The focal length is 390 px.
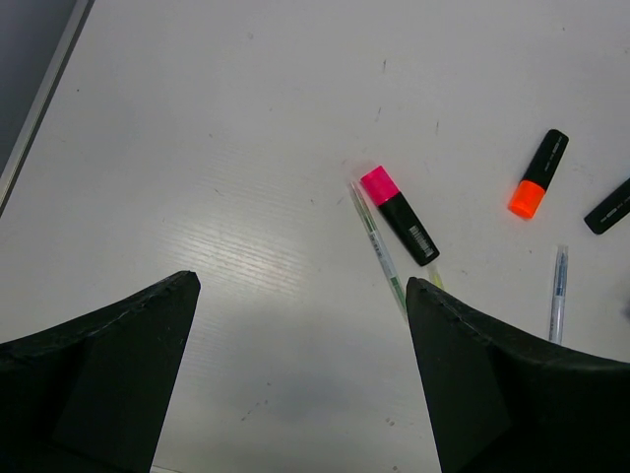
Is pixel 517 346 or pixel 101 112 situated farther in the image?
pixel 101 112

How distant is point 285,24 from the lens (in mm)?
398

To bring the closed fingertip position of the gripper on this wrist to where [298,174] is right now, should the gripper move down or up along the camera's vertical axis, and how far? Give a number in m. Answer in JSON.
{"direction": "up", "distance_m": 0.080}

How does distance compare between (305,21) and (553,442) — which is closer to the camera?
(553,442)

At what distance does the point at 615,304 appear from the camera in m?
0.398

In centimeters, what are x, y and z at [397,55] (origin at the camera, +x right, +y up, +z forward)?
(8.7, 19.6, 40.8)

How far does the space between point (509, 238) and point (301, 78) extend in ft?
0.878

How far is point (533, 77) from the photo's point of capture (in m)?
0.425

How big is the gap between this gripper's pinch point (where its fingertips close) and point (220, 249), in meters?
0.222

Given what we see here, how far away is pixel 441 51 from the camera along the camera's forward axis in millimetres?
415

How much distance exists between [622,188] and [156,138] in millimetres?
481

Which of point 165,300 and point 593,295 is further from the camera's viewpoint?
point 593,295

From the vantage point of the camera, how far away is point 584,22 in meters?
0.445

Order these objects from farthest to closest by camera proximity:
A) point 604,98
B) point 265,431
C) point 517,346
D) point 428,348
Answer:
point 604,98 > point 265,431 > point 428,348 > point 517,346

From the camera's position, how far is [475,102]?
41.1 cm

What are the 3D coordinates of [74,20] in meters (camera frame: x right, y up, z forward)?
(-0.238, 0.217, 0.378)

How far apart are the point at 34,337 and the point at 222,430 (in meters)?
0.288

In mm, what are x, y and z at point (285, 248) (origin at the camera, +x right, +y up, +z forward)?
(-27, -8, 363)

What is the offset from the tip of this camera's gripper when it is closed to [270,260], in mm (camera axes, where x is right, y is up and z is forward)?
(-35, -2, 211)

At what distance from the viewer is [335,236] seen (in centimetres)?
37.1

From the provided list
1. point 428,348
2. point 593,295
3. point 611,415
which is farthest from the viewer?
point 593,295

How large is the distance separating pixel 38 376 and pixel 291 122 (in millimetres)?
347

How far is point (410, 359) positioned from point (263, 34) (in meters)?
0.353

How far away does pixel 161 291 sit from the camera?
12.0cm

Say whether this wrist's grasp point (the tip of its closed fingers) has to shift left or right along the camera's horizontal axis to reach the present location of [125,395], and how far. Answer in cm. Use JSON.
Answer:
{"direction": "left", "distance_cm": 4.1}

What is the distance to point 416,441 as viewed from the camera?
13.89 inches

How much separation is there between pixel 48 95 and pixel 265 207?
0.232 m
